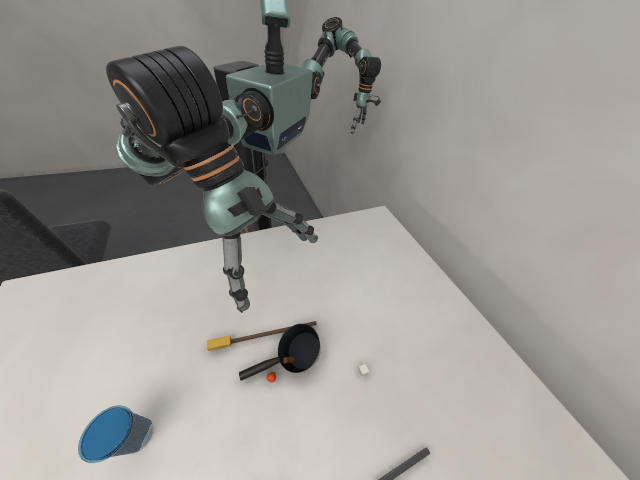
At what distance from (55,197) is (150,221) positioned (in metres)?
1.00

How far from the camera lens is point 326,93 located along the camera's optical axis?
1.77 meters

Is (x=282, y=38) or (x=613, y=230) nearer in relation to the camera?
(x=613, y=230)

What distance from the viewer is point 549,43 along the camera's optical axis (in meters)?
0.61

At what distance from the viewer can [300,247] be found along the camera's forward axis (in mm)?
902

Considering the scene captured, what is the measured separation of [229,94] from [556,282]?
1.20 metres

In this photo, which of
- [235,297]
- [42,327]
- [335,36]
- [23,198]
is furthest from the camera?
[23,198]

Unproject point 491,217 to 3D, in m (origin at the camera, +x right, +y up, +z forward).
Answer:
(0.635, 0.083, 0.837)

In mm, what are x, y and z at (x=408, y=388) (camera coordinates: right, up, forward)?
(238, -399, 607)

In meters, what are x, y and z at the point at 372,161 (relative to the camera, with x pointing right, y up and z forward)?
(0.330, 0.493, 1.420)

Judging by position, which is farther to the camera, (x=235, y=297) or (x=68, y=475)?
(x=68, y=475)

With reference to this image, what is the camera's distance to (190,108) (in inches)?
8.16

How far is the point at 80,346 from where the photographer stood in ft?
1.94

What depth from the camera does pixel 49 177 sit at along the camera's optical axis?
7.751 ft

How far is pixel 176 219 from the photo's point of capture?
215.3 cm

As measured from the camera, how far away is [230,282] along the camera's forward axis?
0.983 ft

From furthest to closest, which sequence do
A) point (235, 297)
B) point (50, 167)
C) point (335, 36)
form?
1. point (50, 167)
2. point (335, 36)
3. point (235, 297)

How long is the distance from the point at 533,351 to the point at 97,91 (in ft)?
11.75

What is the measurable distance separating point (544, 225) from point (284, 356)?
2.864 ft

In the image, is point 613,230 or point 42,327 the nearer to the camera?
point 613,230

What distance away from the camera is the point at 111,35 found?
1.90m

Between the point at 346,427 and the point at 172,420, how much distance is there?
0.40m

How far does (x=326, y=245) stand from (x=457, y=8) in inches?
37.78
